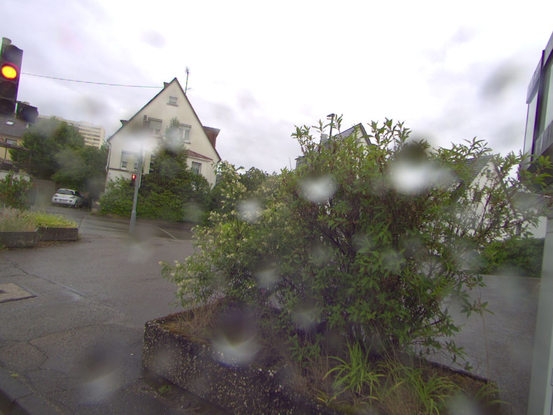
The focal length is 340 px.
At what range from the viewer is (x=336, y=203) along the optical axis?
2571 mm

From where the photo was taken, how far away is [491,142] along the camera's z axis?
2.48 m

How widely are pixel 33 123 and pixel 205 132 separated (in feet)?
75.7

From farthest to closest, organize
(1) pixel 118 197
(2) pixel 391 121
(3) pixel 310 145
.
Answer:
(1) pixel 118 197, (3) pixel 310 145, (2) pixel 391 121

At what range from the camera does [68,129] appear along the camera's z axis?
125ft

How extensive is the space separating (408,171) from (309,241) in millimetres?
896

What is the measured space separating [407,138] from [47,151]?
140 ft

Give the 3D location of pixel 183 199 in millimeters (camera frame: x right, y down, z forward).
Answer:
(-6796, -547, 25060)

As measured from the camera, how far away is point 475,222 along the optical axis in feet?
8.05

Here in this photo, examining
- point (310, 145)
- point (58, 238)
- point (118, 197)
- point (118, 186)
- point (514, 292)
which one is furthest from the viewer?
point (118, 186)

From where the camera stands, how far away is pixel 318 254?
2590 mm

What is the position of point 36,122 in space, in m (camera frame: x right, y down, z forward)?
(-4.01, -1.35, 5.78)

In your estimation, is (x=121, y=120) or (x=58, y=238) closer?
(x=58, y=238)

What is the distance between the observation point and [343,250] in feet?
8.28

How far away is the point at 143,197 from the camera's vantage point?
81.1 feet

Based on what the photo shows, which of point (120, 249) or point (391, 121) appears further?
point (120, 249)

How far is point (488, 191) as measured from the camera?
218cm

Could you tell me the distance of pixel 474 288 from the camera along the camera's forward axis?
7.80 feet

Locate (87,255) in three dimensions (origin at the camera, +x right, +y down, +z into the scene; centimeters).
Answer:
(-401, 98, 726)

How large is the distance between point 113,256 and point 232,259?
2850 mm

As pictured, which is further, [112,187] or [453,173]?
[112,187]

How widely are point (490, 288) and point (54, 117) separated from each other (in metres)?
45.6

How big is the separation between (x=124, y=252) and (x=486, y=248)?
307 inches
